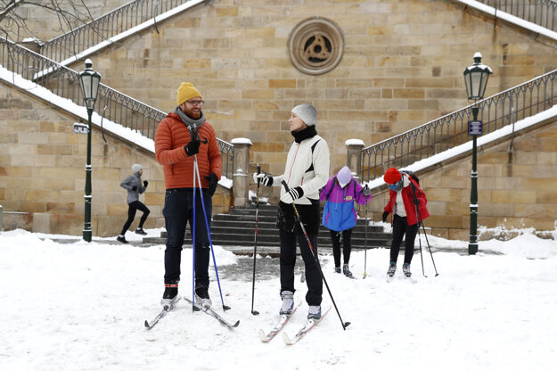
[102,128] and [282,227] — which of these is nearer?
[282,227]

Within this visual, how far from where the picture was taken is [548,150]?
1156 cm

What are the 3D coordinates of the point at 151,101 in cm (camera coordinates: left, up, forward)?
(434, 289, 1647)

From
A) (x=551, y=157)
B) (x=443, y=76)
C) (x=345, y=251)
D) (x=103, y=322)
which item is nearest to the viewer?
(x=103, y=322)

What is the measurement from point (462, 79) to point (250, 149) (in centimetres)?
711

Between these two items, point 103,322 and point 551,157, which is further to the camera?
point 551,157

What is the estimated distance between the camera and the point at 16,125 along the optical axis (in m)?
13.6

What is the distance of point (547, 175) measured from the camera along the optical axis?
38.2ft

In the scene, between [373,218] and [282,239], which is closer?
[282,239]

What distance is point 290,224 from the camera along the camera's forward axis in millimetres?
4578

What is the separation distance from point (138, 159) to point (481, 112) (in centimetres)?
976

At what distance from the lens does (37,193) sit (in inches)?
535

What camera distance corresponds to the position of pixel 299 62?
52.2 ft

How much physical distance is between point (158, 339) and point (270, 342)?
3.03ft

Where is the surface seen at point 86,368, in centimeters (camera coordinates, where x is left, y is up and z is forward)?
(133, -127, 332)

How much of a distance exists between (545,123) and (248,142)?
7.27m

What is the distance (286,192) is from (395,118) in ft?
38.5

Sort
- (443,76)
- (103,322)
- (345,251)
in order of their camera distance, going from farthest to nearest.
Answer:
1. (443,76)
2. (345,251)
3. (103,322)

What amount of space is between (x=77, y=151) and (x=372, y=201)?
8230 millimetres

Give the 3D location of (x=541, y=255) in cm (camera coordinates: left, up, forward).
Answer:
(-589, -157, 1075)

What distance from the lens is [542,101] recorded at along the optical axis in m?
13.9

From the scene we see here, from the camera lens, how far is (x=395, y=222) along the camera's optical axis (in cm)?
712

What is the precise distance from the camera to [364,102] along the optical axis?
1554cm
